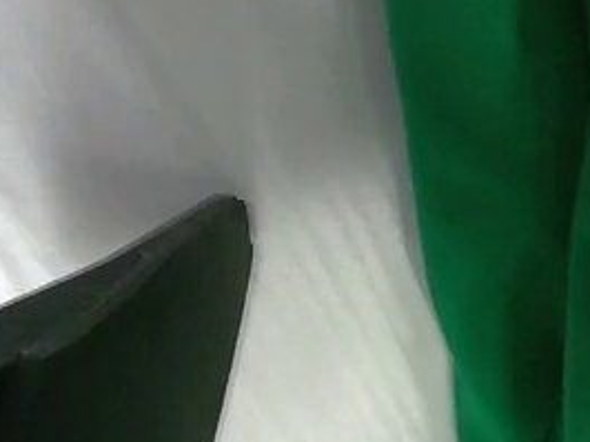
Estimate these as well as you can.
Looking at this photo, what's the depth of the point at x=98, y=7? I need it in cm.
13.5 cm

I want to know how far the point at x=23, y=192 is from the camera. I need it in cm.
14.8 cm

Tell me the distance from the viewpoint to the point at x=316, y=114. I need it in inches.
5.9 in

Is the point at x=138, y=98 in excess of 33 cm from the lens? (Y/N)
N

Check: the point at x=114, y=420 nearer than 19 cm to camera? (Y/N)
Y

